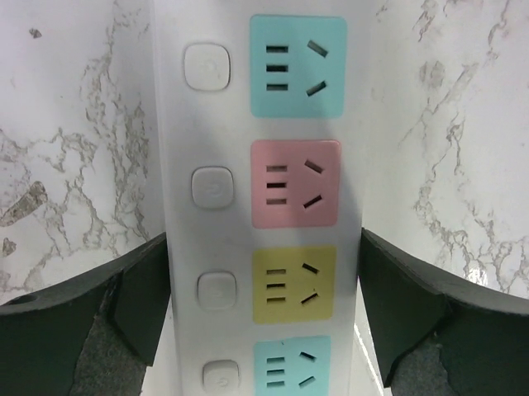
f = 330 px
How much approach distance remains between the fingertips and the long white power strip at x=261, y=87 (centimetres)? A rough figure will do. around 2 cm
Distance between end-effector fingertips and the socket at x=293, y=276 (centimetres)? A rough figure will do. around 3 cm
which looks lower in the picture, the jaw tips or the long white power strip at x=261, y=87 the jaw tips
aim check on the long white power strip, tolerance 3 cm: nope
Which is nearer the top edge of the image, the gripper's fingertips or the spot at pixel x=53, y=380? the gripper's fingertips
